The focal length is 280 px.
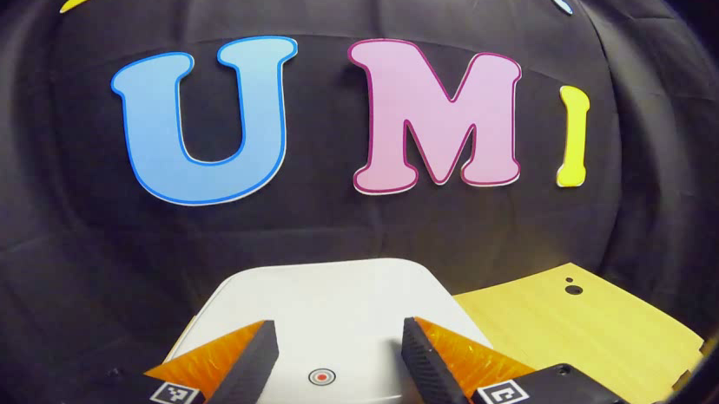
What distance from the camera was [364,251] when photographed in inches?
20.50

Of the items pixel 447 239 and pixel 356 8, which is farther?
pixel 447 239

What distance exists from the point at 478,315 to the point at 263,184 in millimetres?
553

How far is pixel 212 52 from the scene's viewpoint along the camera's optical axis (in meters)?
0.34

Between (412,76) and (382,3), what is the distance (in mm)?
173

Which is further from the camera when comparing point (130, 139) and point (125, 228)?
point (125, 228)

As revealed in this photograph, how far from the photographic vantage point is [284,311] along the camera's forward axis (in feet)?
0.62

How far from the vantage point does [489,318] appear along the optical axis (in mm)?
526

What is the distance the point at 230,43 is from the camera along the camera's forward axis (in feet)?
1.11

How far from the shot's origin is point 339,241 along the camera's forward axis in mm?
501

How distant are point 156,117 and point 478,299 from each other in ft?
2.64

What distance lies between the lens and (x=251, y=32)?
343mm

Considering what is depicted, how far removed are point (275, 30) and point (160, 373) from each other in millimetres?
490

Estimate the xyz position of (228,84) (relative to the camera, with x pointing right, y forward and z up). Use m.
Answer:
(-0.199, 0.363, 0.212)

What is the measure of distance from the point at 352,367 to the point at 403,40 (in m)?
0.51

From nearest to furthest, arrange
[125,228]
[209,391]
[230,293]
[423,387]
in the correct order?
[209,391] → [423,387] → [230,293] → [125,228]

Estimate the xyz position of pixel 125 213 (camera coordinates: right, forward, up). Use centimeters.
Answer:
(-44.0, 38.7, -2.0)

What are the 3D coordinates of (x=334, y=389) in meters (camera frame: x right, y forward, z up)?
(-0.011, 0.112, -0.110)

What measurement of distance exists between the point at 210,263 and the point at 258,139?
27.6cm

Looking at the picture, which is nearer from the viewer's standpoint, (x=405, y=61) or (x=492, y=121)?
(x=405, y=61)

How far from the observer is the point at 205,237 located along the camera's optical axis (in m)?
0.43

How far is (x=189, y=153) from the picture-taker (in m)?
0.38

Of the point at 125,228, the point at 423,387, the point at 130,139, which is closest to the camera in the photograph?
the point at 423,387
